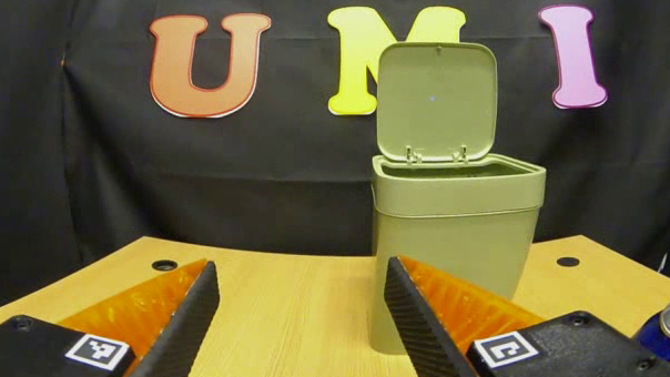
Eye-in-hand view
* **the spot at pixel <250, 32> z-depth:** 706 millimeters
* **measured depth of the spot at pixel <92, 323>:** 86 millimeters
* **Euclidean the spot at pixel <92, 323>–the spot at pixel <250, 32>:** 773 millimeters
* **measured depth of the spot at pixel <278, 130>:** 743 millimeters
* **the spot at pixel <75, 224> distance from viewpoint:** 748 millimeters
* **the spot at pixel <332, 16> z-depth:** 710 millimeters
